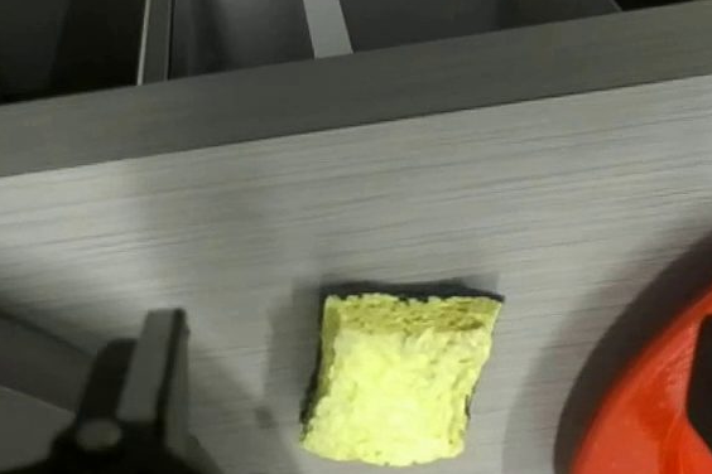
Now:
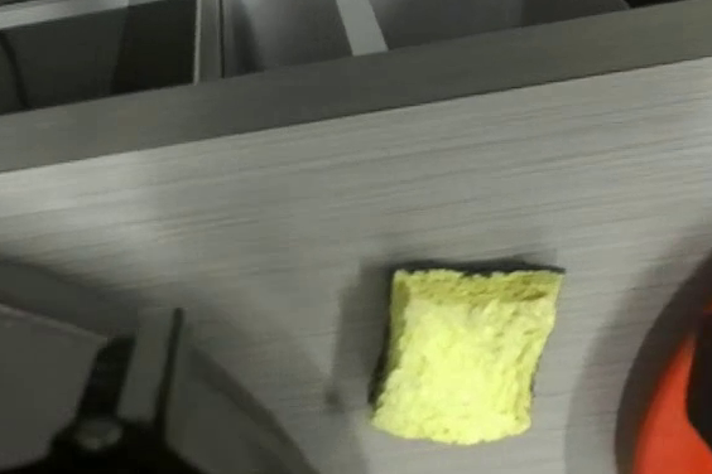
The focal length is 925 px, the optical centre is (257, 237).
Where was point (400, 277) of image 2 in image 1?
[332, 303]
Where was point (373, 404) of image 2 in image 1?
[303, 425]
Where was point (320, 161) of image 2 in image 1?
[246, 184]
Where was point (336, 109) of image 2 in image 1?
[263, 129]
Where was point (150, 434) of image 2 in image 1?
on the gripper
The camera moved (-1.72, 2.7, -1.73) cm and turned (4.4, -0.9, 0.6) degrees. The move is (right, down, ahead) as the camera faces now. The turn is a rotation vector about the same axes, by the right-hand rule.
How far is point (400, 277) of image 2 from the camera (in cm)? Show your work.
In image 1: (332, 303)
Lens distortion: small
Corrected for the turn = (332, 303) rotated by (-4.4, 0.9, -0.6) degrees = (348, 374)
Disparity in y = 374 − 277 = 97 px
Pixels from centre = 374 − 237 = 137 px
Depth = (focal length × move down − pixels from centre × move ahead) / disparity = (925 × 2.7 − 137 × (-1.73)) / 97 = (2497.5 − (-237.01)) / 97 = 2734.51 / 97 = 28.2 cm
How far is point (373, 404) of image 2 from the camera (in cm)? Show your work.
In image 1: (303, 425)
Lens distortion: small
Corrected for the turn = (303, 425) rotated by (-4.4, 0.9, -0.6) degrees = (321, 500)
Disparity in y = 500 − 404 = 96 px
Pixels from centre = 500 − 237 = 263 px
Depth = (focal length × move down − pixels from centre × move ahead) / disparity = (925 × 2.7 − 263 × (-1.73)) / 96 = (2497.5 − (-454.99)) / 96 = 2952.49 / 96 = 30.8 cm
